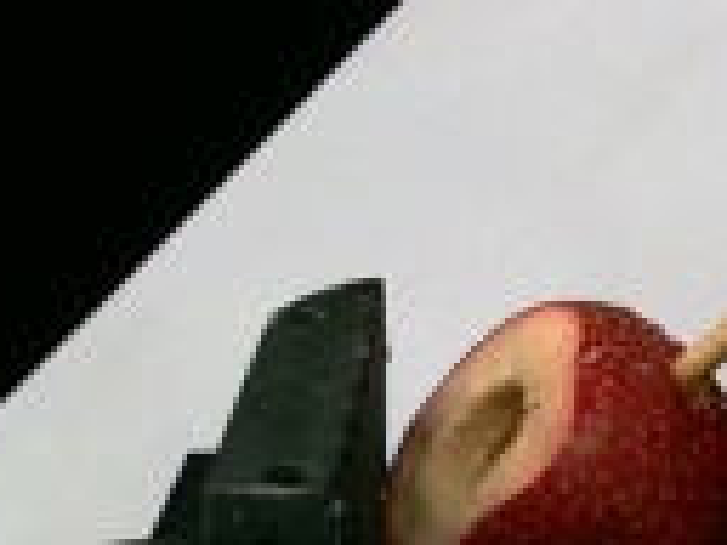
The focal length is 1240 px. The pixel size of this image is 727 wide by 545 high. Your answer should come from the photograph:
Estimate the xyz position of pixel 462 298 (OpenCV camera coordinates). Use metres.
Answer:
(0.029, 0.007, 0.355)

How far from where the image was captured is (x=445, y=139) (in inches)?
16.95

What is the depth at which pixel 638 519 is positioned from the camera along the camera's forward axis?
85mm

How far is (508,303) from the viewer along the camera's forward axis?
0.340m

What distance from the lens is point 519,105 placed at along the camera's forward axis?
1.355 feet

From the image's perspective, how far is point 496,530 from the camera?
0.087 m

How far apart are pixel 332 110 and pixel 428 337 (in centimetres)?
17.7

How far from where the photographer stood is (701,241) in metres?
0.308

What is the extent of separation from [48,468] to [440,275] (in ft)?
0.520

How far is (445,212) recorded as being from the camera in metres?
0.393

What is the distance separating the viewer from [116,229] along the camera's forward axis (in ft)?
3.422

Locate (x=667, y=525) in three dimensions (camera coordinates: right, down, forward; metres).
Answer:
(0.022, 0.018, 0.085)

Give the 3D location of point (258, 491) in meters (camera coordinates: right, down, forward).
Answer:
(-0.006, 0.013, 0.074)

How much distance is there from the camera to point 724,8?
0.380 m

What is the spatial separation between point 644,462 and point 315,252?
0.343 metres
